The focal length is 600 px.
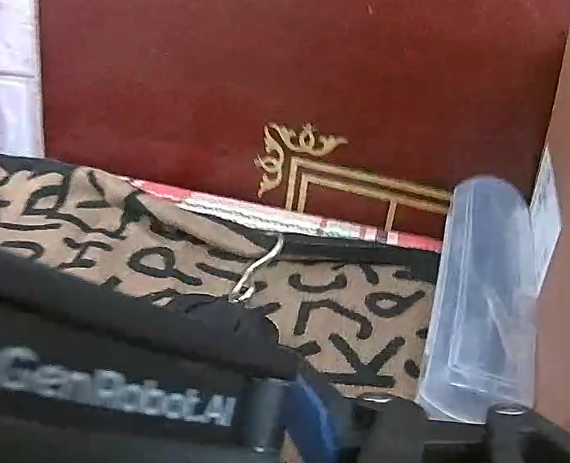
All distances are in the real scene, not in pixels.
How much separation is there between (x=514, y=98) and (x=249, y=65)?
0.148 meters

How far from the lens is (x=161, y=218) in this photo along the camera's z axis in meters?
0.310

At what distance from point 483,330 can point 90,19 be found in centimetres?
28.5

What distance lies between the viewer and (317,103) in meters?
0.335

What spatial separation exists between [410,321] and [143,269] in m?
0.123

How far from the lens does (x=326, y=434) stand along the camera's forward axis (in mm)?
102

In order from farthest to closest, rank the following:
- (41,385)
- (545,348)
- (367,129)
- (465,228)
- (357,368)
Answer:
(367,129), (465,228), (357,368), (545,348), (41,385)

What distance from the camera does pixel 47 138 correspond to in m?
0.396

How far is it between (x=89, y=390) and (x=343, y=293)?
0.715 ft

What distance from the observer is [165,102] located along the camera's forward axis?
0.360m

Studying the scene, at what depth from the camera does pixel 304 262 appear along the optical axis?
29.8cm

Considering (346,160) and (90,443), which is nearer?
(90,443)

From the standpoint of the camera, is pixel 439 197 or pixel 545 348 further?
pixel 439 197

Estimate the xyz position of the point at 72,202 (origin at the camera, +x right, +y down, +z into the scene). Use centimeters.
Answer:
(-11.5, -1.6, 31.9)

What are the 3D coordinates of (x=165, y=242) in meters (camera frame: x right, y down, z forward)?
(-0.058, 0.005, 0.296)

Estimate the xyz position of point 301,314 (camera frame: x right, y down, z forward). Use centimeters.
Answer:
(0.7, 3.5, 26.0)

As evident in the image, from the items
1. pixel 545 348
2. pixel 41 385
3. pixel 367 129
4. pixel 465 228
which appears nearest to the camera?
pixel 41 385

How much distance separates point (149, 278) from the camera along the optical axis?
268 millimetres

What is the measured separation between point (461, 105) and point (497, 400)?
6.59 inches

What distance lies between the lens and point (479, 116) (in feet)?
1.027

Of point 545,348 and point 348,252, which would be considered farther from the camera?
point 348,252

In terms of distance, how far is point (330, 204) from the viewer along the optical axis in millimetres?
360

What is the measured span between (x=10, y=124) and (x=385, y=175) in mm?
270
